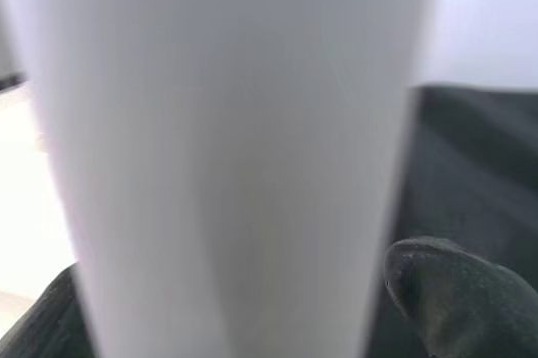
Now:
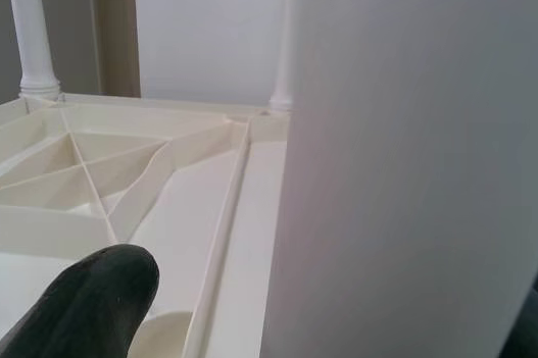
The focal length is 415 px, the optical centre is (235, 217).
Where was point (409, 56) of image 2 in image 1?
out of view
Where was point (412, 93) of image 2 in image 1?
out of view
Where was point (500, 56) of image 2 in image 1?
out of view
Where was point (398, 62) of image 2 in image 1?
out of view
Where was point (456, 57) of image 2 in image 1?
out of view
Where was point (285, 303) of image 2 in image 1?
moved
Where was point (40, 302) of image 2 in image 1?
on the gripper
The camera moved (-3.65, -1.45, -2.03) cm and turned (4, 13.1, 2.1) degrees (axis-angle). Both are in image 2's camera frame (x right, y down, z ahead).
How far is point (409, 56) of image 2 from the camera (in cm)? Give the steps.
Same point in image 1: out of view, so can't triangulate
Depth by eye ~ 4.6 cm
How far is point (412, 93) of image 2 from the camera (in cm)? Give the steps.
Same point in image 1: out of view, so can't triangulate
Depth by eye ~ 4.7 cm
